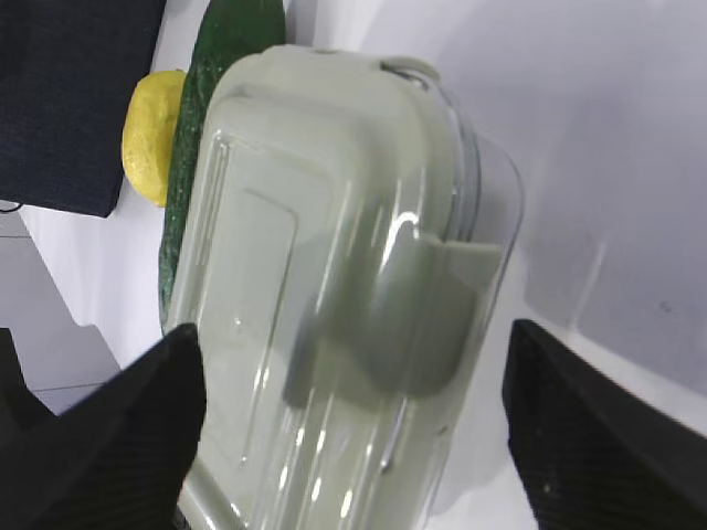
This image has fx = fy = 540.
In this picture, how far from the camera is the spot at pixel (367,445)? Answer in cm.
11.4 centimetres from the camera.
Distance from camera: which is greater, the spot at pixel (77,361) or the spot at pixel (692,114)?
I'd go with the spot at pixel (77,361).
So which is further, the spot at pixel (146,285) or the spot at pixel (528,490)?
It would be the spot at pixel (146,285).
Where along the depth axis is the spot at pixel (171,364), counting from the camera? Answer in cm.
The spot at pixel (171,364) sits about 10.0 centimetres away.
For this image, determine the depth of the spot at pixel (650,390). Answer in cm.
Estimated at 12.5 centimetres.
